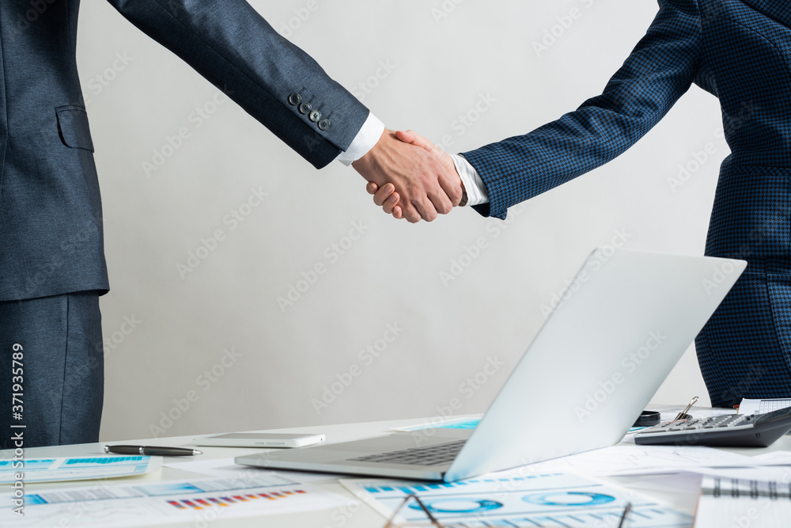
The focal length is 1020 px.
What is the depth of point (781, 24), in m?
1.479
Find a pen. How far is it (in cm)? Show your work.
Position in the image: (151, 450)
Opposite edges: (104, 449), (202, 452)
Size in pixels = sqrt((202 - 104)^2 + (452 - 449)^2) = 98 px
Physical size ≈ 9.8 cm
Distance = focal length * physical size / size in pixels = 1020 * 9.8 / 98 = 102.0 cm
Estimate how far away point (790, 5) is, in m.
1.472
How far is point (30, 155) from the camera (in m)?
1.395
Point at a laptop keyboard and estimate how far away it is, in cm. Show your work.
Position in the image: (418, 454)
Opposite edges: (349, 459), (460, 450)
Size in pixels = sqrt((460 - 349)^2 + (459 - 450)^2) = 111 px
Physical size ≈ 10.2 cm
Distance = focal length * physical size / size in pixels = 1020 * 10.2 / 111 = 93.7 cm
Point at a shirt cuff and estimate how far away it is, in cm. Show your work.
Position in the image: (363, 140)
Opposite edges: (343, 164), (379, 120)
Size in pixels = sqrt((379 - 343)^2 + (164 - 120)^2) = 57 px
Physical size ≈ 8.9 cm
Distance = focal length * physical size / size in pixels = 1020 * 8.9 / 57 = 159.3 cm
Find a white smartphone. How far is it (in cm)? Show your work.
Position in the image: (260, 439)
Opposite edges: (192, 441), (323, 439)
Size in pixels = sqrt((323 - 192)^2 + (441 - 439)^2) = 131 px
Physical size ≈ 14.4 cm
Distance = focal length * physical size / size in pixels = 1020 * 14.4 / 131 = 112.1 cm
